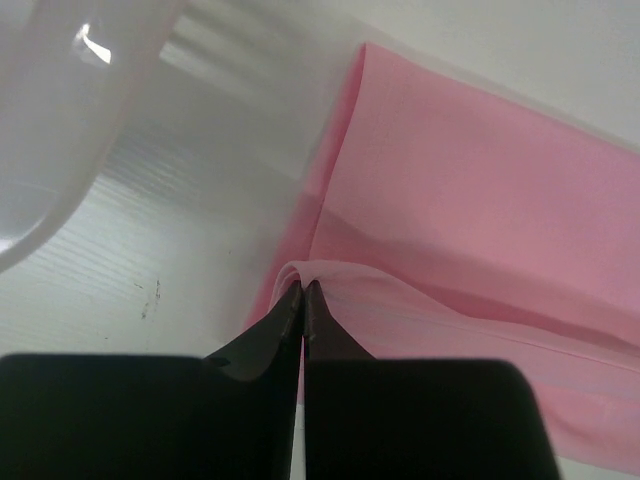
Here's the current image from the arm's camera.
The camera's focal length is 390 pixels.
(1) Forward gap along the gripper's axis between gripper tips and the pink cloth at pixel <465, 225>?
(a) 1 cm
(b) 4 cm
(c) 2 cm
Solution: (b)
(2) Tell me whether the pink cloth at pixel <465, 225> sits left of the fingers.
(a) Yes
(b) No
Solution: (b)
